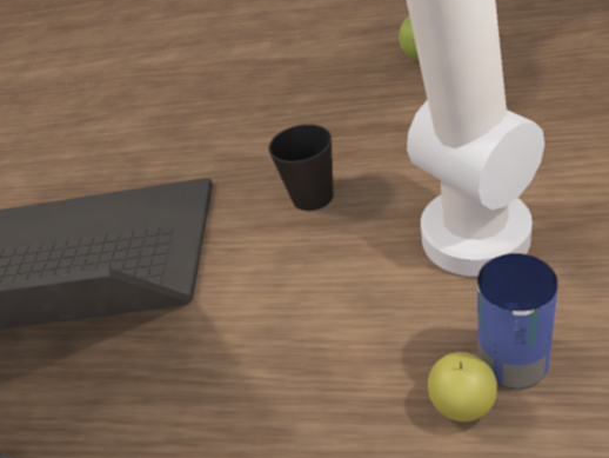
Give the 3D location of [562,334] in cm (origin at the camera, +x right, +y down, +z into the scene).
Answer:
(25.8, 10.6, 63.6)

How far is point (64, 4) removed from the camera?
1.61m

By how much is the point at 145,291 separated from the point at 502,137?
0.38 meters

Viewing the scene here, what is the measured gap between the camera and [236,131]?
3.366ft

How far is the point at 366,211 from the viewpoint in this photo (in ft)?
2.71

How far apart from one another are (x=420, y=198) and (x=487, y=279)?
0.947ft

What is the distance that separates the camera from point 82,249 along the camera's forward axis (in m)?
0.86

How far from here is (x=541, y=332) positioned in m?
0.55

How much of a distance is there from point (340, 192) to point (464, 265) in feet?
0.74

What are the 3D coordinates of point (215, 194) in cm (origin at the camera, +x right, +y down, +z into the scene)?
(-12.7, -4.9, 91.4)

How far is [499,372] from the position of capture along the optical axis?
0.59 metres

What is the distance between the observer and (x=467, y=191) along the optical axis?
0.64 meters

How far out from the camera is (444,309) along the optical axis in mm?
687

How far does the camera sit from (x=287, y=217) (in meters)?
0.85

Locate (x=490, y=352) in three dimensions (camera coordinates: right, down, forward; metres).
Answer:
(0.170, 0.113, 0.582)
